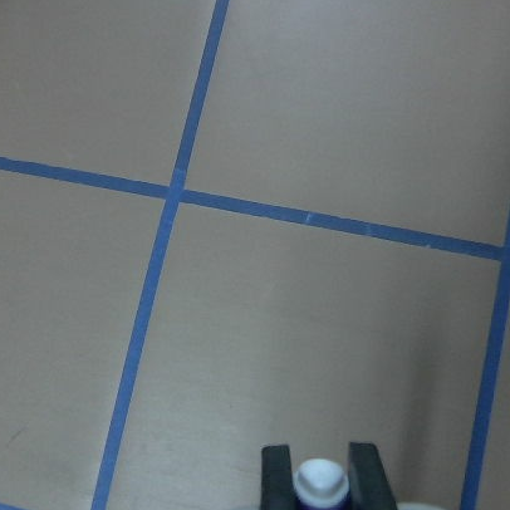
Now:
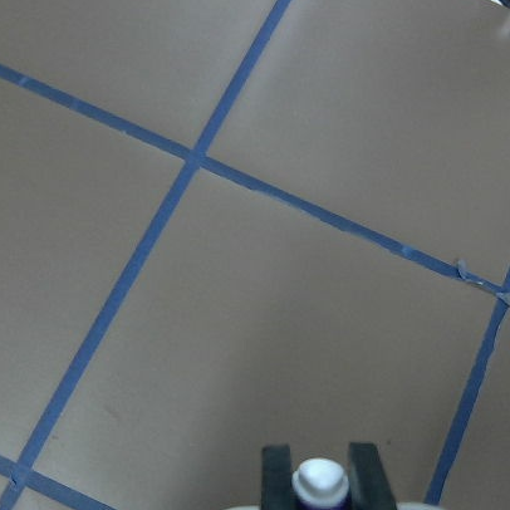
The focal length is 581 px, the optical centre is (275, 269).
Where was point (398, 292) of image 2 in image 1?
out of view
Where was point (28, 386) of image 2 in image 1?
out of view
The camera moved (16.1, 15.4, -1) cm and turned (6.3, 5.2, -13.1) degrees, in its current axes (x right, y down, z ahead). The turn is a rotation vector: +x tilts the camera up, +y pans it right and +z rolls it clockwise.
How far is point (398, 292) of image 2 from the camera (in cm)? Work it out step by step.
Same point in image 1: out of view, so can't triangulate
Depth by eye ≈ 40.8 cm
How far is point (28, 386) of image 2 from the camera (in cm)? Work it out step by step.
Same point in image 1: out of view, so can't triangulate
Depth by eye ≈ 37.0 cm
